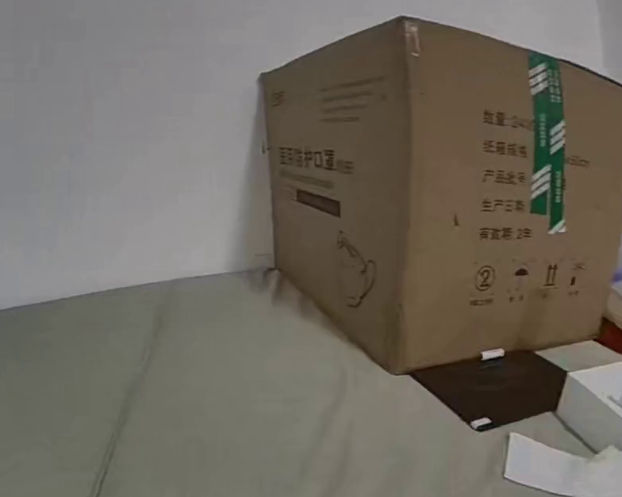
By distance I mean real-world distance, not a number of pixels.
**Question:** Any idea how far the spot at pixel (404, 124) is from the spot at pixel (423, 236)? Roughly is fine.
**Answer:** ~6 inches.

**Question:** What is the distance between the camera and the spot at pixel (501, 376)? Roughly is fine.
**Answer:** ~26 inches.

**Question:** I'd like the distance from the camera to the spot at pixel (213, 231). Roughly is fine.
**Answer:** ~43 inches.

